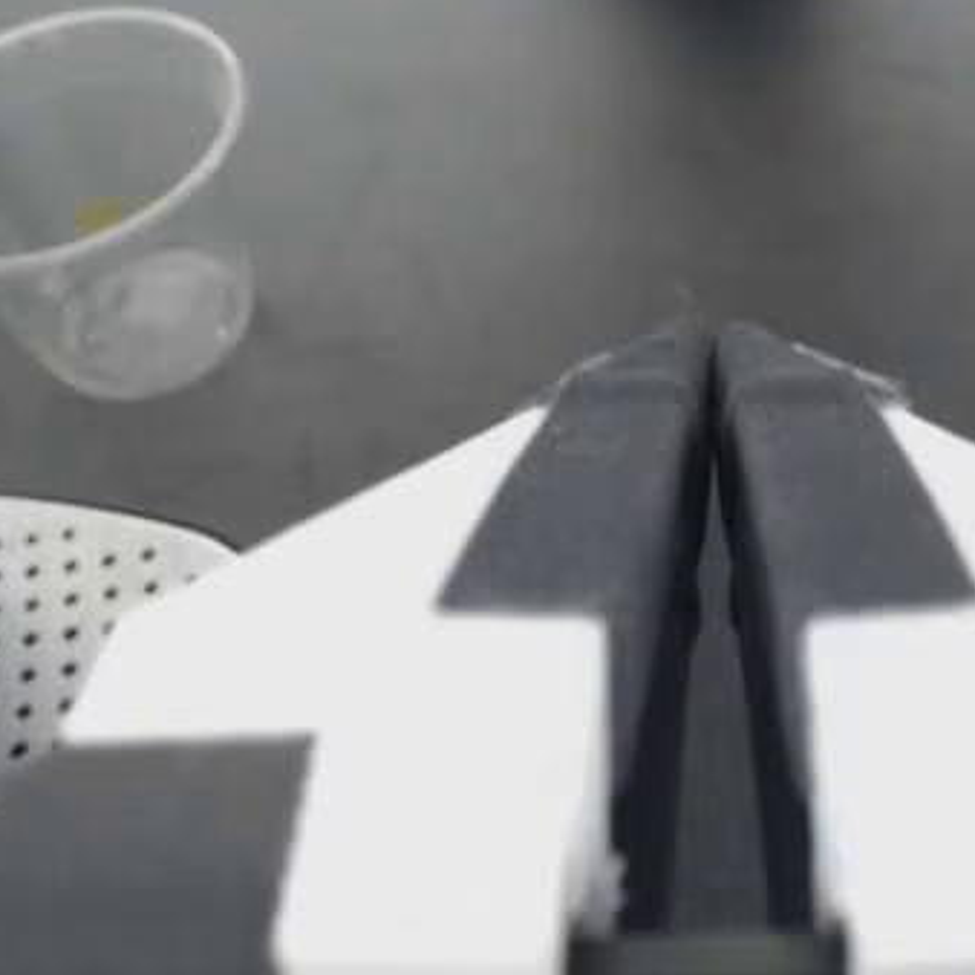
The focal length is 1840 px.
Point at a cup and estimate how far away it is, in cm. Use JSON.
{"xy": [50, 171], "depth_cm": 48.3}
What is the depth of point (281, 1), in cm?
57.0
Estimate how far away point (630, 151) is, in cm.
50.8
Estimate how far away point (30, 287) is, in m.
0.422
